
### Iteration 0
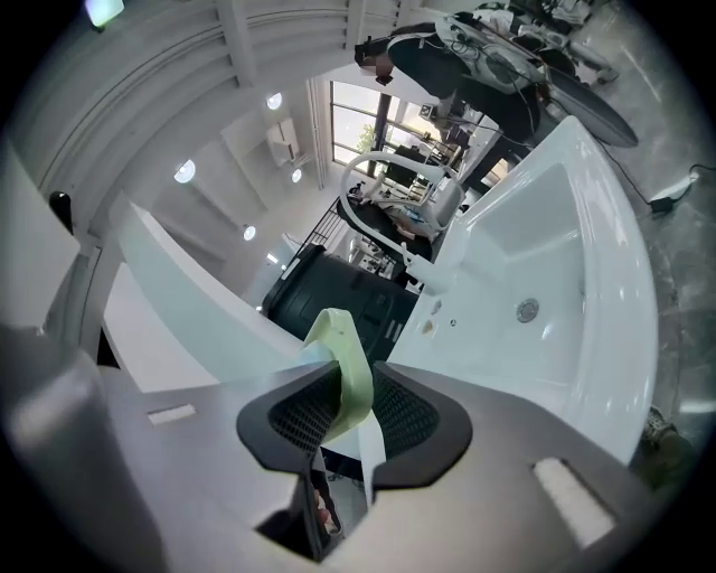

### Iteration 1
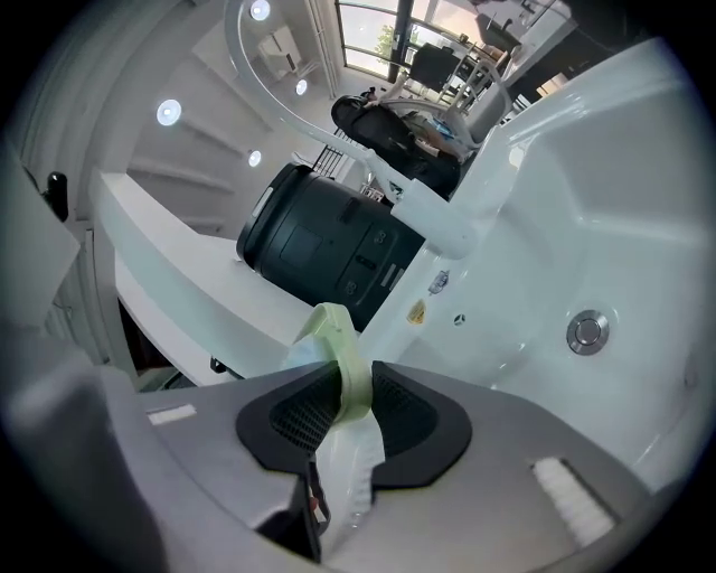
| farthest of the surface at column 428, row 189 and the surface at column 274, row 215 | the surface at column 274, row 215 |
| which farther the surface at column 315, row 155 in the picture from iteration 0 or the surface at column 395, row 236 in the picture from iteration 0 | the surface at column 315, row 155 in the picture from iteration 0 |
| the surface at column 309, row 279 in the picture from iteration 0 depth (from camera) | 0.83m |
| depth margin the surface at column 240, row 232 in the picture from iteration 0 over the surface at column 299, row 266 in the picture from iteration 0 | 4.26m |
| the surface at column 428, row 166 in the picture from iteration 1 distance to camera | 0.82m |
